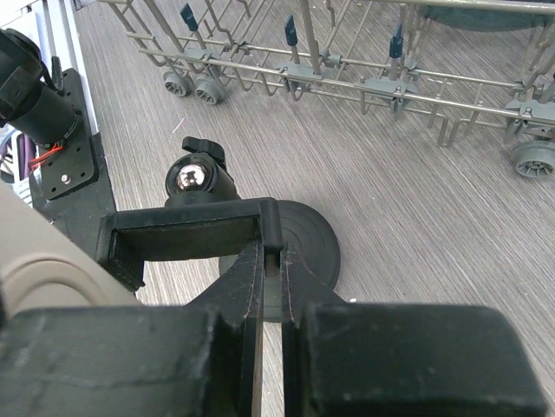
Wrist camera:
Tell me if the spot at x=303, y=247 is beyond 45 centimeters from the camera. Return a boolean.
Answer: False
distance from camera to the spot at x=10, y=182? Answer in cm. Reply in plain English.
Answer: From where the picture was taken, the spot at x=10, y=182 is about 43.5 centimeters away.
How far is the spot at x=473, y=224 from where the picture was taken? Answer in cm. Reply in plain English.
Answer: In this image, the depth of the spot at x=473, y=224 is roughly 29.1 centimeters.
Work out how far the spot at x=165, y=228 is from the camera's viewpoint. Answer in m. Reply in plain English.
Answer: The spot at x=165, y=228 sits 0.135 meters from the camera.
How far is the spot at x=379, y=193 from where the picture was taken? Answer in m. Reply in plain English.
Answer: The spot at x=379, y=193 lies at roughly 0.320 meters from the camera.
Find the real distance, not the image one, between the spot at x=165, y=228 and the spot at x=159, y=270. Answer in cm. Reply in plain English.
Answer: Going straight from the spot at x=165, y=228 to the spot at x=159, y=270 covers 22.6 centimeters.
